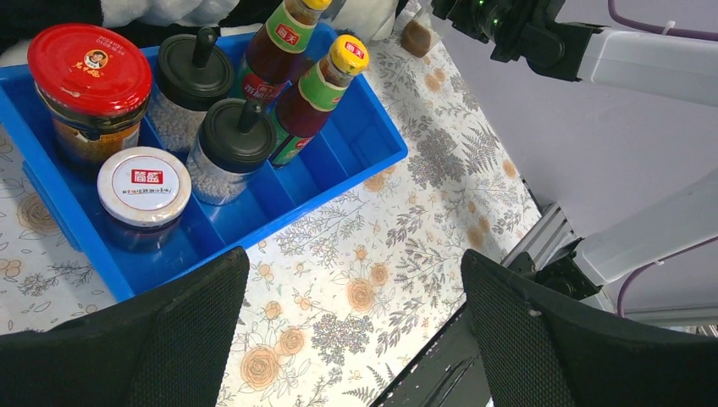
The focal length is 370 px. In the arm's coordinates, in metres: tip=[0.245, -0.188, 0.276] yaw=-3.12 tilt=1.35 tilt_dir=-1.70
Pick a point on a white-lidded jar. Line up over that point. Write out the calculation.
White-lidded jar: at (143, 178)
Spot straight below the gripper: (209, 323)
Gap right in the image ≈ -0.083 m
Gap up in the image ≈ 0.086 m
Image right, in the arm's axes = (cos(yaw), sin(yaw)) = (cos(-3.12), sin(-3.12)) = (-1.000, -0.022)
Image up, in the arm's axes = (-sin(yaw), cos(yaw)) = (0.022, -1.000)
Move = gap right × image right + gap up × image up = -0.083 × (-1.000, -0.022) + 0.086 × (0.022, -1.000) = (0.085, -0.084) m
Goal = tip + move = (0.245, -0.188) + (0.085, -0.084) = (0.330, -0.272) m
Distance to move = √(0.085² + (-0.084)²) = 0.120 m
Already lined up (within 0.02 m)? 0.120 ≥ 0.02, so no
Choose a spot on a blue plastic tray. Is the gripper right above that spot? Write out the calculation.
Blue plastic tray: at (357, 146)
Spot straight below the gripper: (209, 323)
Gap right in the image ≈ 0.152 m
Gap up in the image ≈ 0.243 m
Image right, in the arm's axes = (cos(yaw), sin(yaw)) = (cos(-3.12), sin(-3.12)) = (-1.000, -0.022)
Image up, in the arm's axes = (-sin(yaw), cos(yaw)) = (0.022, -1.000)
Move = gap right × image right + gap up × image up = 0.152 × (-1.000, -0.022) + 0.243 × (0.022, -1.000) = (-0.147, -0.246) m
Goal = tip + move = (0.245, -0.188) + (-0.147, -0.246) = (0.098, -0.434) m
Distance to move = √((-0.147)² + (-0.246)²) = 0.287 m
Lined up (within 0.02 m)? 0.287 ≥ 0.02, so no
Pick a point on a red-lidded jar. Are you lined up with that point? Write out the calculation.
Red-lidded jar: at (91, 71)
Spot straight below the gripper: (209, 323)
Gap right in the image ≈ -0.127 m
Gap up in the image ≈ 0.131 m
Image right, in the arm's axes = (cos(yaw), sin(yaw)) = (cos(-3.12), sin(-3.12)) = (-1.000, -0.022)
Image up, in the arm's axes = (-sin(yaw), cos(yaw)) = (0.022, -1.000)
Move = gap right × image right + gap up × image up = -0.127 × (-1.000, -0.022) + 0.131 × (0.022, -1.000) = (0.130, -0.128) m
Goal = tip + move = (0.245, -0.188) + (0.130, -0.128) = (0.375, -0.316) m
Distance to move = √(0.130² + (-0.128)²) = 0.182 m
Lined up (within 0.02 m)? 0.182 ≥ 0.02, so no
